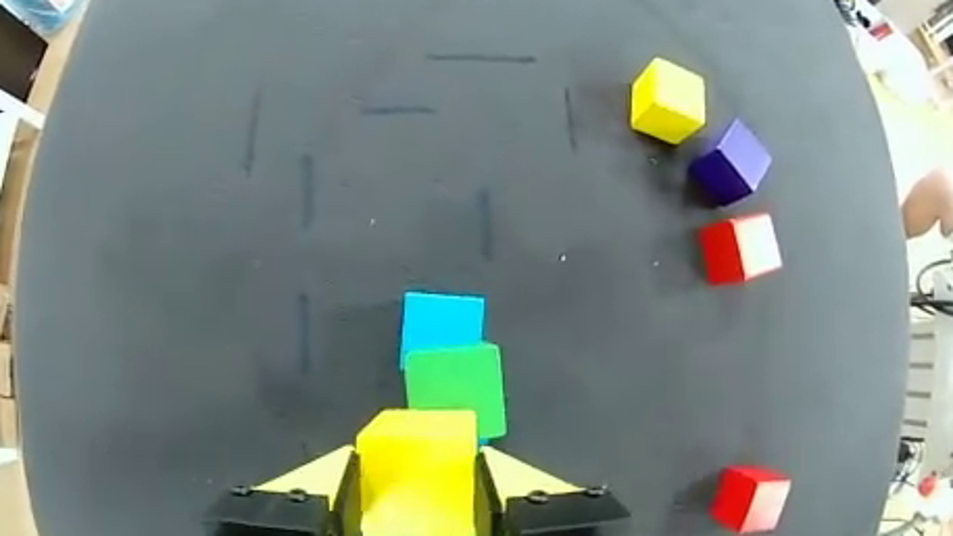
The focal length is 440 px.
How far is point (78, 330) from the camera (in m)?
0.198
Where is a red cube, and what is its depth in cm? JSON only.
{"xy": [741, 247], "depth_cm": 16.4}
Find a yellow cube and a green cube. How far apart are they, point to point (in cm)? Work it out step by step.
Yellow cube: at (668, 90), depth ~ 17.1 cm
Green cube: at (449, 376), depth ~ 13.5 cm
Difference in the image plane ~ 16.5 cm
Depth difference = 17.1 - 13.5 = 3.6 cm
Total distance = sqrt(difference in the image plane**2 + depth difference**2) = sqrt(16.5**2 + 3.6**2) = 16.9 cm
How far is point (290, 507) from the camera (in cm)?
7.1
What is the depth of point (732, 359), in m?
0.188
